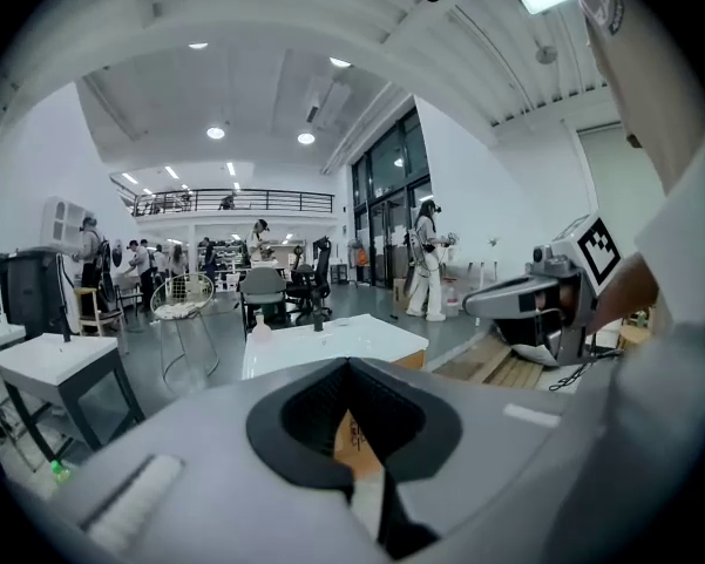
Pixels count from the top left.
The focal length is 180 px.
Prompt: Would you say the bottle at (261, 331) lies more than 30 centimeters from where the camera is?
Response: Yes

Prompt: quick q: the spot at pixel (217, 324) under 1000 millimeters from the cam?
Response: No

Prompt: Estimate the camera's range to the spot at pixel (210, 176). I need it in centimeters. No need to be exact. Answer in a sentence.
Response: The spot at pixel (210, 176) appears at a camera distance of 501 centimeters.

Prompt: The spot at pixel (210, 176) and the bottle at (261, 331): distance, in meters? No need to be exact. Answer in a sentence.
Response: The actual distance between the spot at pixel (210, 176) and the bottle at (261, 331) is close to 7.91 meters.

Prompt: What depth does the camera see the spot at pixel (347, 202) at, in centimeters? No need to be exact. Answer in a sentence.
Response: The distance from the camera to the spot at pixel (347, 202) is 579 centimeters.

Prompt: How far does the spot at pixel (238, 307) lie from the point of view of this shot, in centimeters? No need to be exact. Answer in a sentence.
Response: The camera is separated from the spot at pixel (238, 307) by 299 centimeters.

